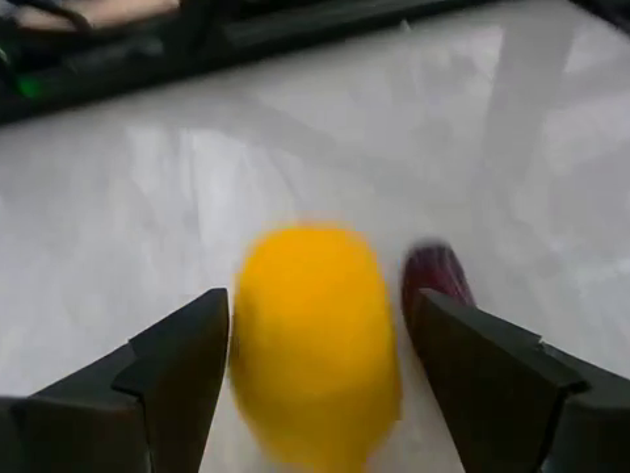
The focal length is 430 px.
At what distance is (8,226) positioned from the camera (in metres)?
0.166

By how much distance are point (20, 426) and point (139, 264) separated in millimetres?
121

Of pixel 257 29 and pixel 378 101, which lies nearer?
pixel 378 101

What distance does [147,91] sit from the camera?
0.703 feet

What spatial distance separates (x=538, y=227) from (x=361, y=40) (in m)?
0.135

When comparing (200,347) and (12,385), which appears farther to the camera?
(12,385)

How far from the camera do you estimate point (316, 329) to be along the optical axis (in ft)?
0.309

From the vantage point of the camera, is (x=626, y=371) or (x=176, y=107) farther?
(x=176, y=107)

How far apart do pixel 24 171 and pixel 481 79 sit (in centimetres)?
20.8

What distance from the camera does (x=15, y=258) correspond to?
0.155 meters

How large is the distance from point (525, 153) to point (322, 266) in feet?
0.332

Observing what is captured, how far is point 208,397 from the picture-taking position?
8.4 cm

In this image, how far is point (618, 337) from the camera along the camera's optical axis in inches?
4.62

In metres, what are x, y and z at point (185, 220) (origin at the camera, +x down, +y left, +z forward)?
(-0.006, 0.049, 0.158)

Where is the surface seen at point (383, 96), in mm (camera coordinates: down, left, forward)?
(-61, -30, 189)

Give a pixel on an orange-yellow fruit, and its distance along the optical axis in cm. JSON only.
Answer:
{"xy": [315, 344], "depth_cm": 9.3}

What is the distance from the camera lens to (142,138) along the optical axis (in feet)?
0.627

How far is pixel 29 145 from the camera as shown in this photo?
198 mm
